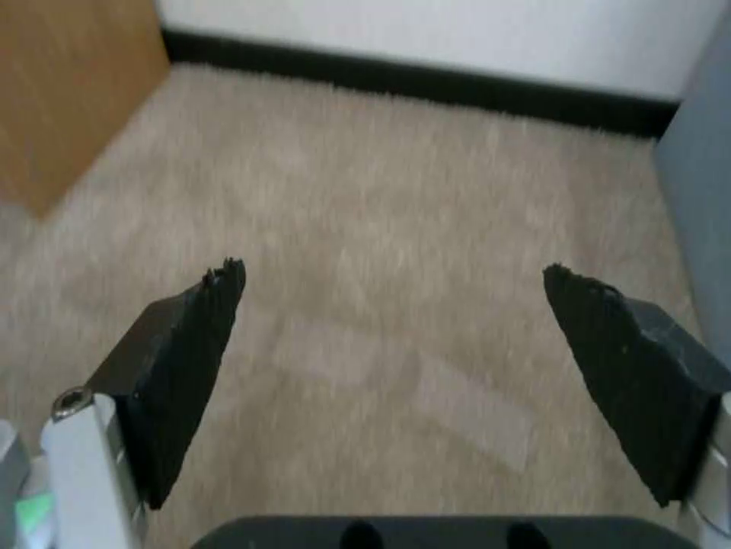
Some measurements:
Taking the surface at <161, 223> as the reference, the surface at <564, 97> is farther away by 9 cm.
Taking the surface at <20, 220> as the reference, the surface at <655, 140> is farther away by 9 cm.
From the surface at <20, 220> to the surface at <161, 223> it is 18 cm.
